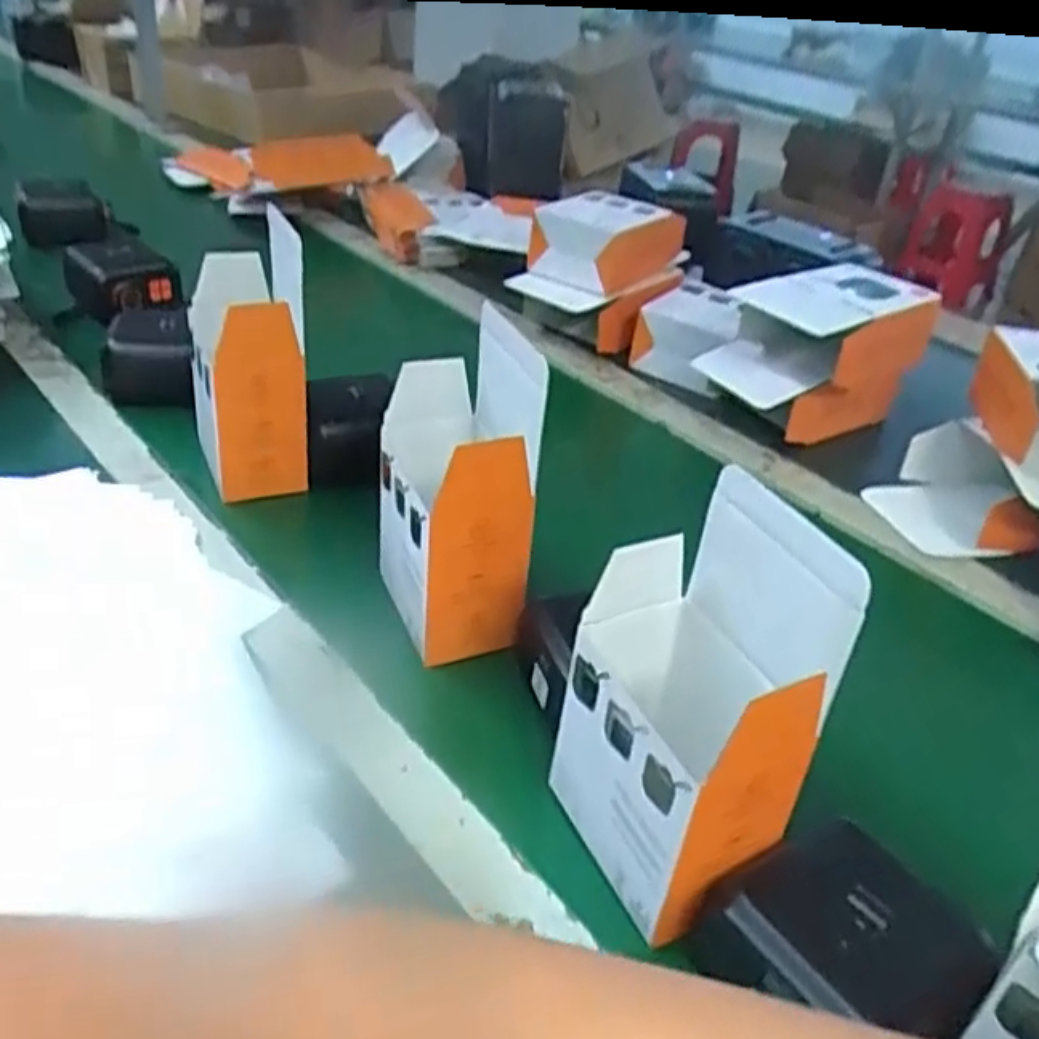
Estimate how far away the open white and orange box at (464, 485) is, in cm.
54.4
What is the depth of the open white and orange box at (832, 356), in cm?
81.7
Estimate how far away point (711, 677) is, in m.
0.37
